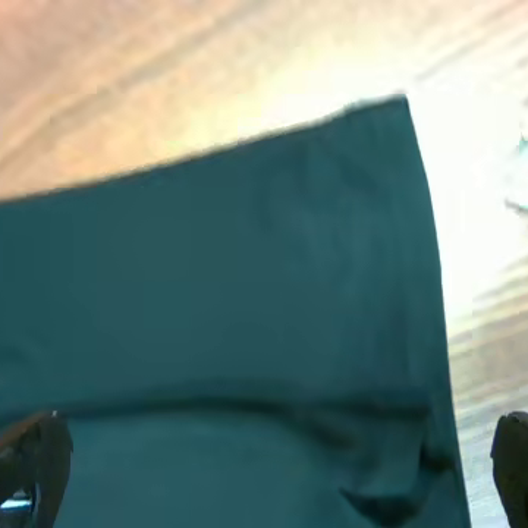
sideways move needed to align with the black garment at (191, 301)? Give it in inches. 2.3 inches to the left
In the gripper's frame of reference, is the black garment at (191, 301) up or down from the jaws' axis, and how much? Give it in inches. 3.1 inches down
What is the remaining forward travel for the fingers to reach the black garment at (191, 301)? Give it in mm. 194 millimetres
